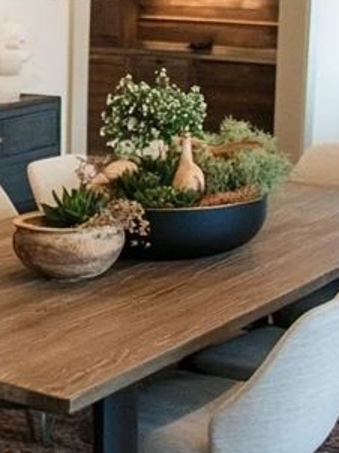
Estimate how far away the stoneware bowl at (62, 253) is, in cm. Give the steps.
Edges: (11, 241), (123, 249)
Actual size ≈ 30.3 cm
Size in pixels = √((123 − 11)² + (249 − 241)²) = 112 px
Focal length ≈ 1320 px
Distance from the camera = focal length × actual size / size in pixels = 1320 × 30.3 / 112 = 357.1 cm
